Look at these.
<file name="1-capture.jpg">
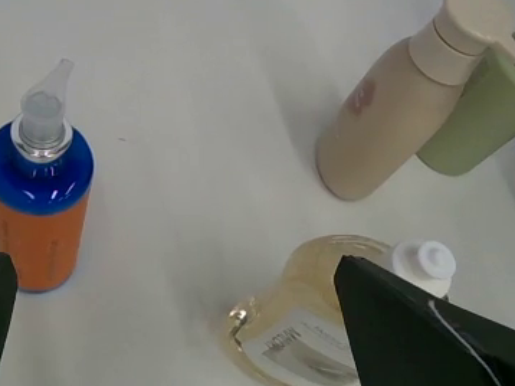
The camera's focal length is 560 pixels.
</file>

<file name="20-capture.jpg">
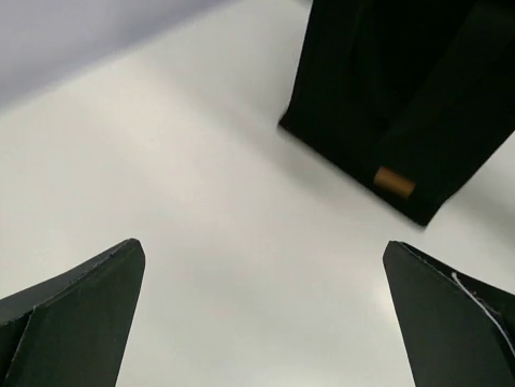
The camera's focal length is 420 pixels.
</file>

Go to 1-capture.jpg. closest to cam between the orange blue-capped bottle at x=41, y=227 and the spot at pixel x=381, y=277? the spot at pixel x=381, y=277
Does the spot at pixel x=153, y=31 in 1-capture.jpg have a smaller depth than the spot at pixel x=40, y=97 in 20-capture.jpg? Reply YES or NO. YES
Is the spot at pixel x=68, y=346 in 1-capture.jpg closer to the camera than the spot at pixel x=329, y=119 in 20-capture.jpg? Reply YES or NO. YES
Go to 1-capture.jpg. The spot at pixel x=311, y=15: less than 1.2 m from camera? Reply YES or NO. YES
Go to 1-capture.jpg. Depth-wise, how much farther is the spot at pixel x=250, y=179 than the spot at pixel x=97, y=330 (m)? around 0.105 m
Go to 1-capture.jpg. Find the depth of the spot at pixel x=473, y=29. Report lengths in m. around 0.360 m
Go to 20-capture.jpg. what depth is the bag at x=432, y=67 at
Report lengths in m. around 0.380 m
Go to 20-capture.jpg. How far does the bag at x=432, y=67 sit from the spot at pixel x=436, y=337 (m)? around 0.335 m
